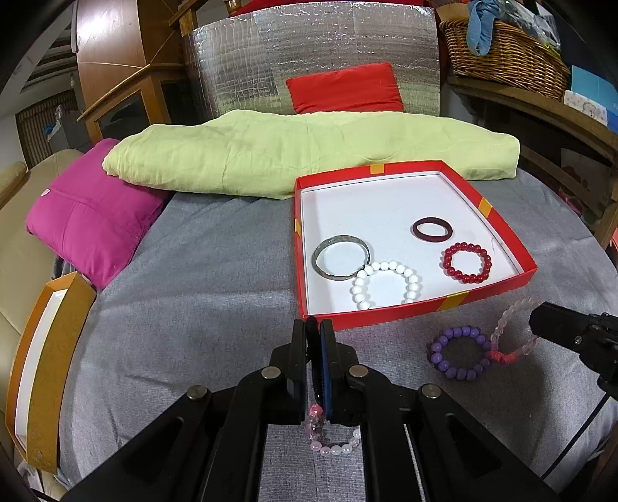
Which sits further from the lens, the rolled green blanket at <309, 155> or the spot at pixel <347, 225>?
Farther: the rolled green blanket at <309, 155>

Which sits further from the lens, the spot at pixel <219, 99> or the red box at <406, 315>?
Farther: the spot at pixel <219, 99>

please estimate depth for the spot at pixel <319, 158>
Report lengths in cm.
Looks like 37.3 cm.

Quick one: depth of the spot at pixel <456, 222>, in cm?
About 27.1 cm from the camera.

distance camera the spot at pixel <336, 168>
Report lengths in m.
Close to 0.372 m.

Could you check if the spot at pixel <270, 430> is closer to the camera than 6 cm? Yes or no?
No

